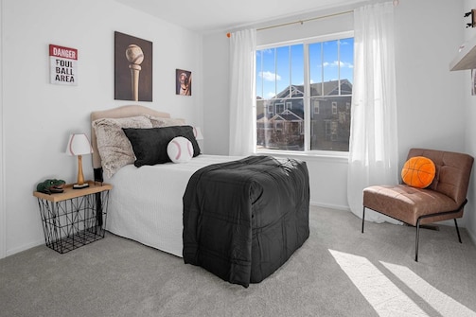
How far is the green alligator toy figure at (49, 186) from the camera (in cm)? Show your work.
Endpoints: (35, 187), (64, 185)
Physical size ≈ 26.1 cm
Size in the image = sqrt((64 - 35)^2 + (187 - 185)^2) = 29 px
Focal length ≈ 280 px
Distance from the camera = focal length * physical size / size in the image = 280 * 26.1 / 29 = 252.0 cm
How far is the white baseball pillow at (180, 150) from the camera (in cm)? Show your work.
Endpoints: (166, 150), (193, 150)
Physical size ≈ 28.4 cm
Size in the image = 193 - 166 = 27 px
Distance from the camera = focal length * physical size / size in the image = 280 * 28.4 / 27 = 294.5 cm
